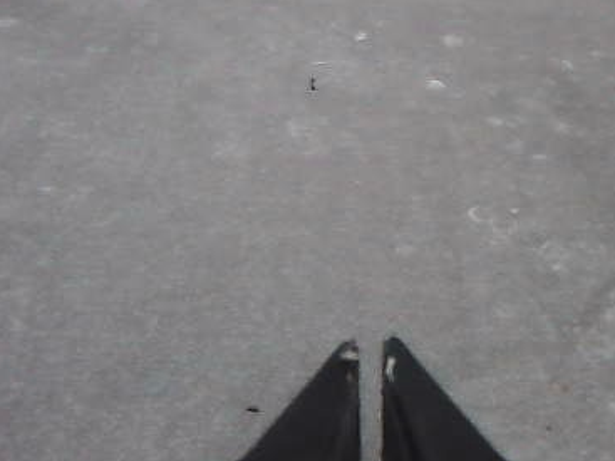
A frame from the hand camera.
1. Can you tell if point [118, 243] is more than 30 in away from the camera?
no
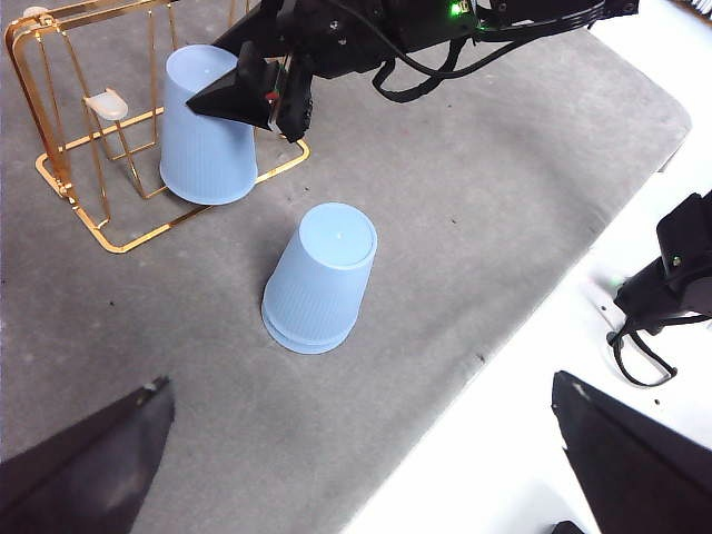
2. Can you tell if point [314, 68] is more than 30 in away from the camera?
no
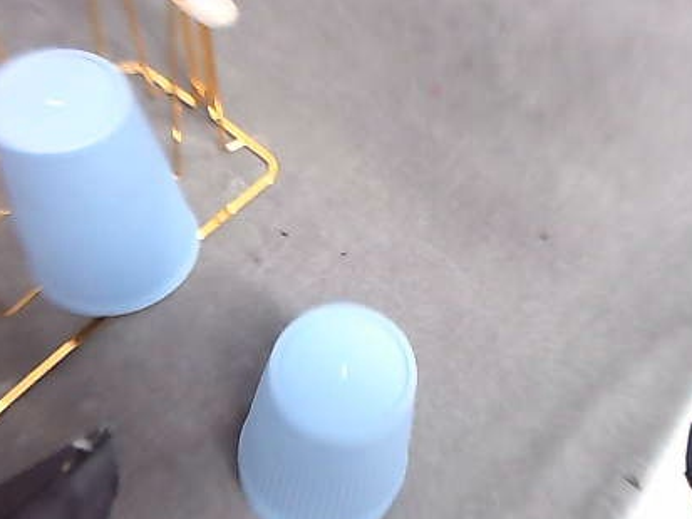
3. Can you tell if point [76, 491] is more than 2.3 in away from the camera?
yes
